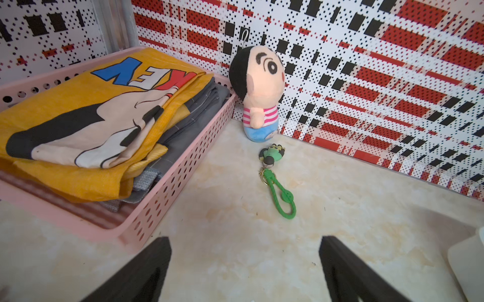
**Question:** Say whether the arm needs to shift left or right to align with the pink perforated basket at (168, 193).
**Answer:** left

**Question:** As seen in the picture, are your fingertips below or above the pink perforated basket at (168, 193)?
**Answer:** below

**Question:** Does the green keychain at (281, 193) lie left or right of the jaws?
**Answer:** right

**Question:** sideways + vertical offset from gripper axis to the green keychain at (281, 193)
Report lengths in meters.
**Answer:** right 0.07 m, then down 0.11 m

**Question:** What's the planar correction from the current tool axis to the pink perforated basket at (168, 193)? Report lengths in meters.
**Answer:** left 0.10 m, then down 0.06 m

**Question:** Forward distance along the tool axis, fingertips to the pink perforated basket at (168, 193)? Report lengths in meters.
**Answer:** 0.11 m

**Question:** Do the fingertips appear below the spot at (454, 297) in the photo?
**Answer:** no

